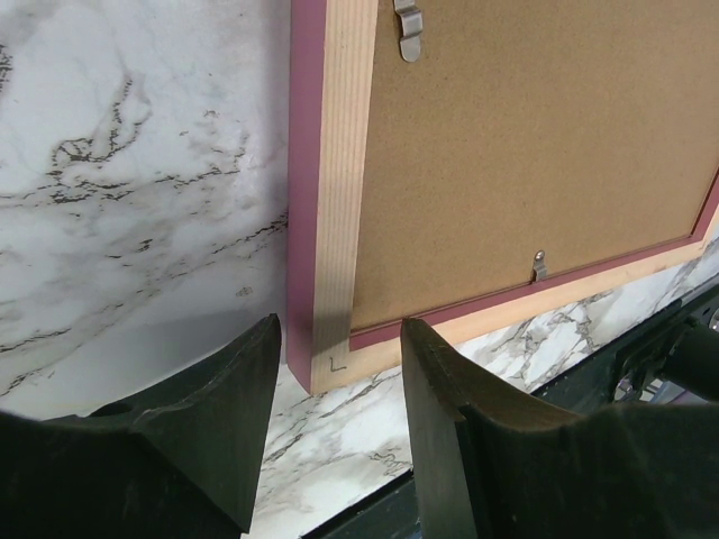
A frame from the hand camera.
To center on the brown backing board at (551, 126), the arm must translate right.
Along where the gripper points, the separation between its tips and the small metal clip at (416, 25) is 5.7 centimetres.
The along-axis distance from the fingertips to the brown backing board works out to 8.5 centimetres.
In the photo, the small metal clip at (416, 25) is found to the right of the gripper.
